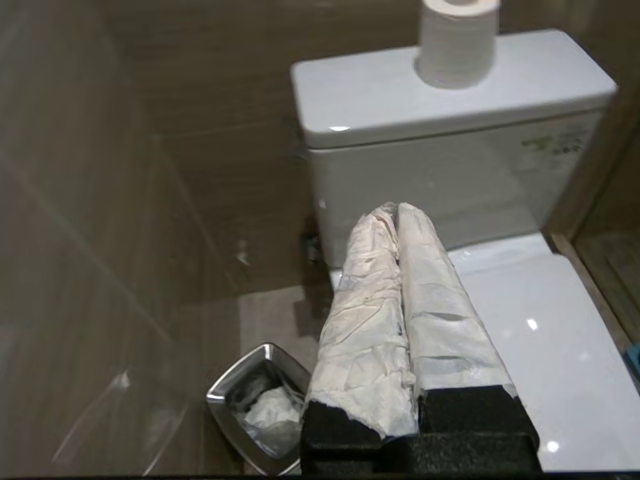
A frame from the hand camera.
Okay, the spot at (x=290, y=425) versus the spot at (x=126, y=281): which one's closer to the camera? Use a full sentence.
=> Of the spot at (x=290, y=425) and the spot at (x=126, y=281), nearest the camera position is the spot at (x=126, y=281).
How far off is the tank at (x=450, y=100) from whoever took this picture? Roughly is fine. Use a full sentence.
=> From the viewpoint of this photo, the tank at (x=450, y=100) is 554 mm away.
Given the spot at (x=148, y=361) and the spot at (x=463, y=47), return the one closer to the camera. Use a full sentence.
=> Of the spot at (x=148, y=361) and the spot at (x=463, y=47), the camera is closer to the spot at (x=463, y=47).
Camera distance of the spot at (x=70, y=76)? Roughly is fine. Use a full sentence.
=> From the lens, the spot at (x=70, y=76) is about 520 mm away.
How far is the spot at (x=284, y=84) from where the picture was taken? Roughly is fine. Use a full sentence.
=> As far as I can tell, the spot at (x=284, y=84) is 751 mm from the camera.
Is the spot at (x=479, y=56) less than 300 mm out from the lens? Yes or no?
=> no
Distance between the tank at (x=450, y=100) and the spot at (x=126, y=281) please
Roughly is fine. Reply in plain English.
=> Straight-line distance, the tank at (x=450, y=100) to the spot at (x=126, y=281): 489 mm.
